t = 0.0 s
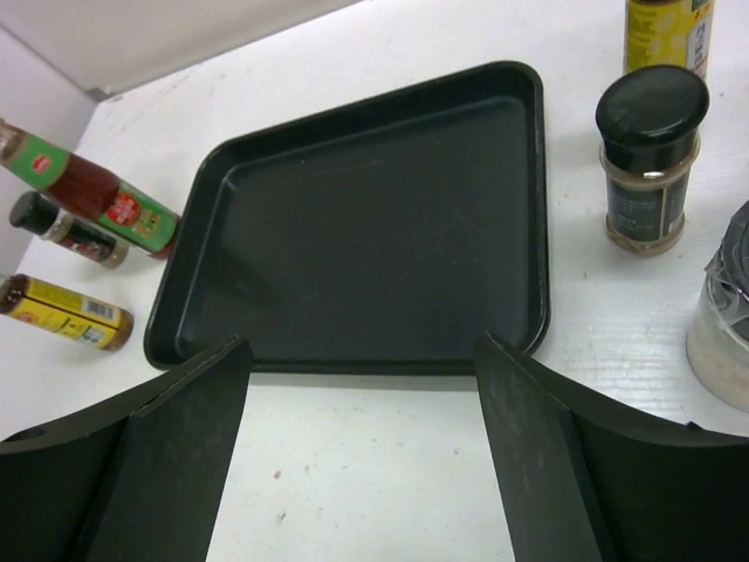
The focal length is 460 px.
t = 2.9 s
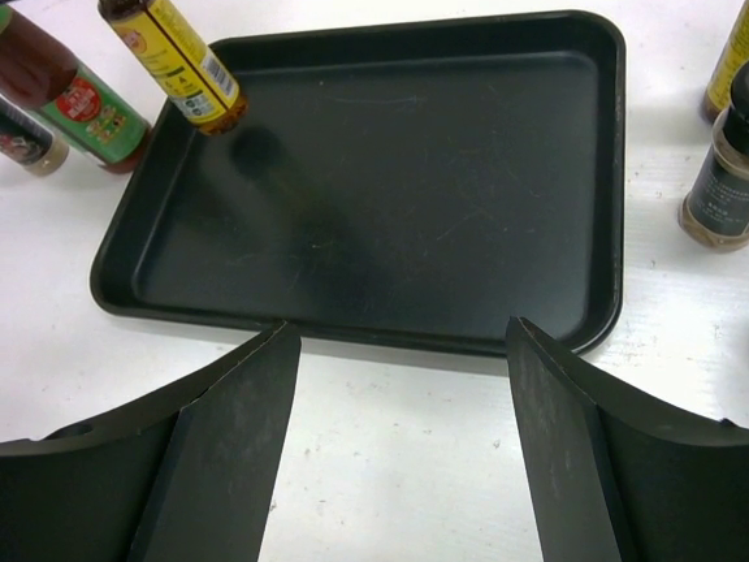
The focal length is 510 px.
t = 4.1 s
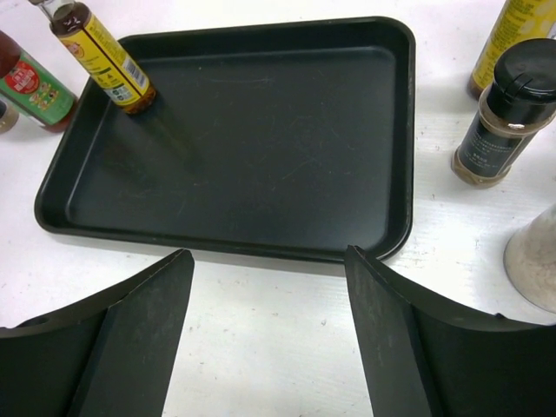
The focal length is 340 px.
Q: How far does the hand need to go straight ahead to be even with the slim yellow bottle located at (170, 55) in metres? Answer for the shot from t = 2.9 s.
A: 0.228 meters
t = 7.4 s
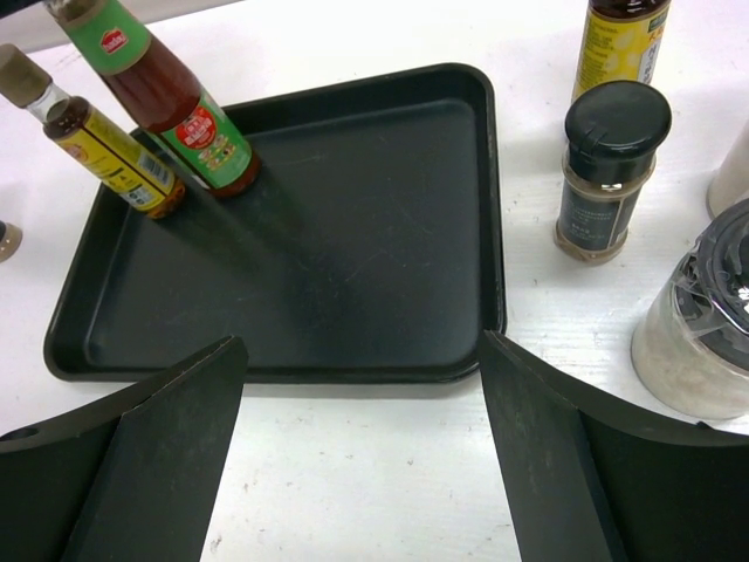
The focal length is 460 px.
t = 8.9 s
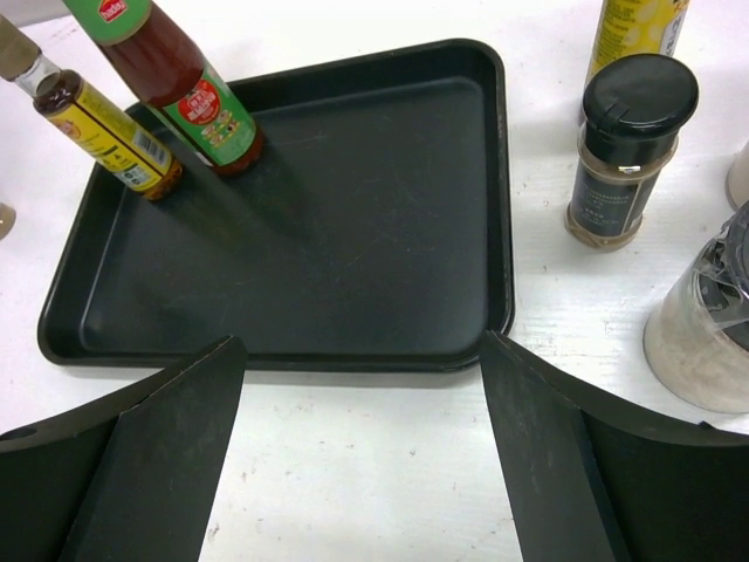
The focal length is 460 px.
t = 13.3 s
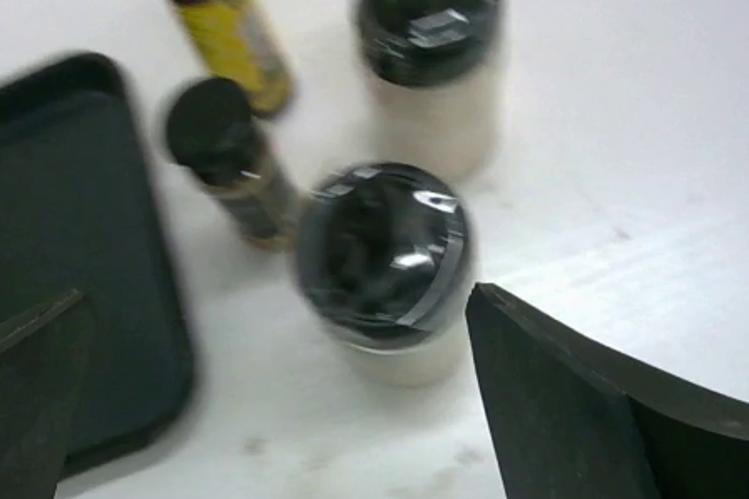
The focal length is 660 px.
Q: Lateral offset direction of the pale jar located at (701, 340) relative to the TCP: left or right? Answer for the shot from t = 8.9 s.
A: right
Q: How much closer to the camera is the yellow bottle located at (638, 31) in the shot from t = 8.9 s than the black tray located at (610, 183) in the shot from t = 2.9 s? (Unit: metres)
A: 0.066 meters
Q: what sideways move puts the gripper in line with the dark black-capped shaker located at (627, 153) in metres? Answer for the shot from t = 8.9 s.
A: 0.110 meters to the right
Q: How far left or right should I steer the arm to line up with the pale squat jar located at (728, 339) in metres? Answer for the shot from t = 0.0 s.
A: 0.135 meters to the right
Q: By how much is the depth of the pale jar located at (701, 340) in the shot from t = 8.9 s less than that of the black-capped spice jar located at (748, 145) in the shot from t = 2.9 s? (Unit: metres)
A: 0.032 meters
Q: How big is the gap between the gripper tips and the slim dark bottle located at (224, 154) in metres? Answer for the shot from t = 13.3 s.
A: 0.119 meters
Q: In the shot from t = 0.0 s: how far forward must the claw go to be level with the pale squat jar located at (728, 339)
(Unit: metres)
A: 0.010 meters
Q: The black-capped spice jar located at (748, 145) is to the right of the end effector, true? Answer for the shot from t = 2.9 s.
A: yes
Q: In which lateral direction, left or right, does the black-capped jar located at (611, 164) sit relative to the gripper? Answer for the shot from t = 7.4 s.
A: right
